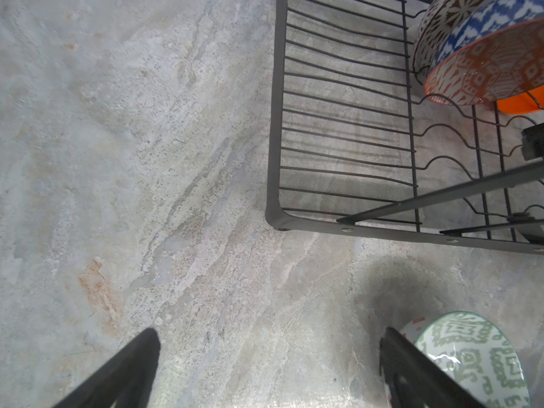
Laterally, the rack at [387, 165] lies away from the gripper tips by 12.9 centimeters to the right.
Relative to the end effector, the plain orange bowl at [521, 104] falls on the right.
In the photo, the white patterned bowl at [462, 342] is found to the right of the gripper.
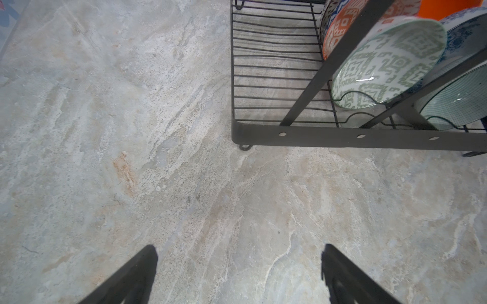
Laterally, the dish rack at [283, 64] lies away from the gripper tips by 7.5 centimeters to the right.
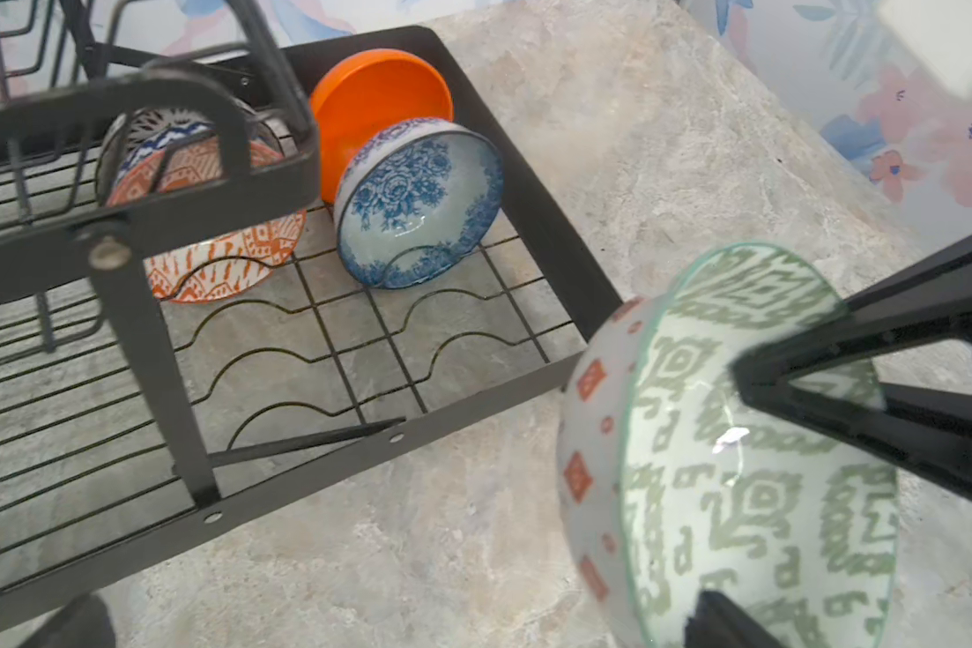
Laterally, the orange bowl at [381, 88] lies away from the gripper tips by 1.3 centimeters to the left.
